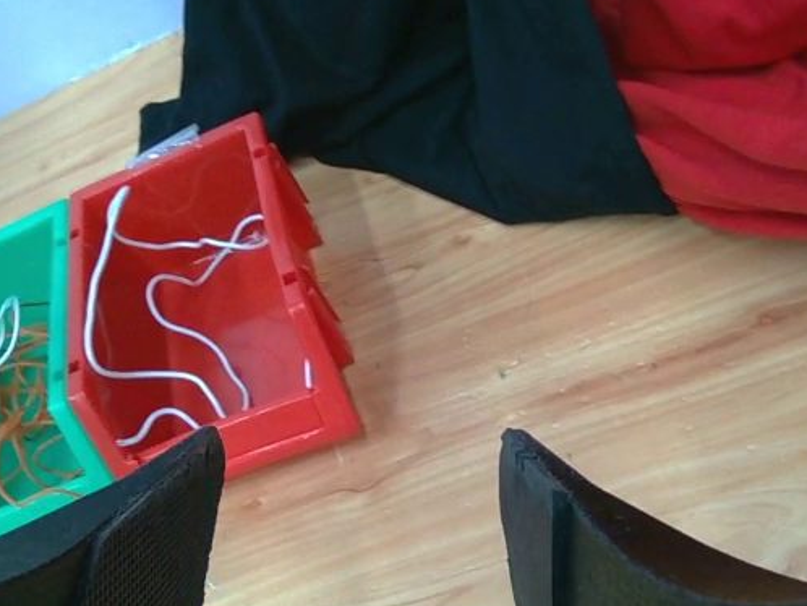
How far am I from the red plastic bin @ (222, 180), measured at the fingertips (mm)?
roughly 293 millimetres
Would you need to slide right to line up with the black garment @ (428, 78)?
yes
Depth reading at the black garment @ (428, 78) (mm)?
roughly 430 millimetres
